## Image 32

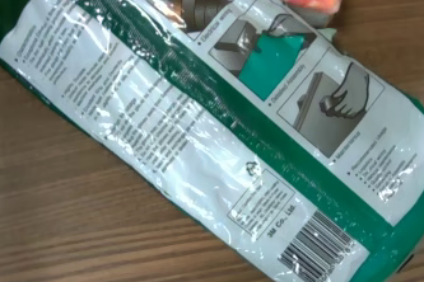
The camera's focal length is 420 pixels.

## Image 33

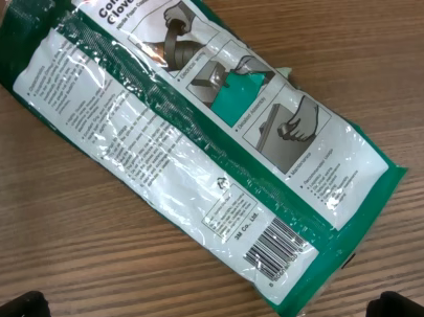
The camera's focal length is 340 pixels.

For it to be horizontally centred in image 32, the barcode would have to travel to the left.
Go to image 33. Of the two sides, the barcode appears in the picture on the right.
